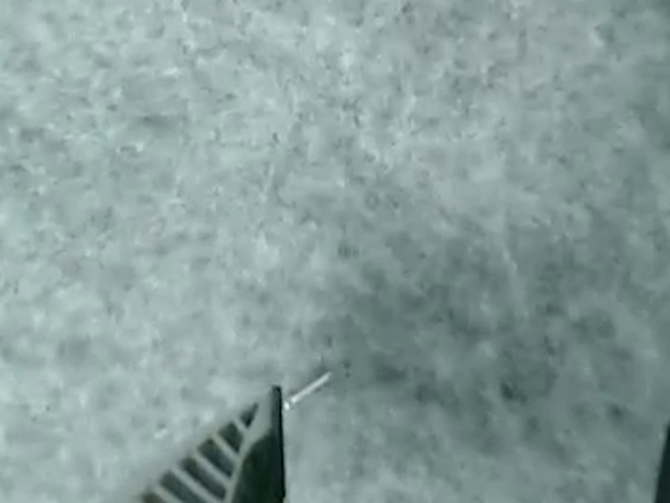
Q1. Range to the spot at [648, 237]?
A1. About 12.9 cm.

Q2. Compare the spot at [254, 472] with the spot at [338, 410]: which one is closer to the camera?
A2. The spot at [254, 472].

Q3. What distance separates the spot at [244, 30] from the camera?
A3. About 13.1 cm.

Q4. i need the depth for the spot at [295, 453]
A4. About 13.1 cm.

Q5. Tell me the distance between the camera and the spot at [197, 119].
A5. About 13.1 cm.

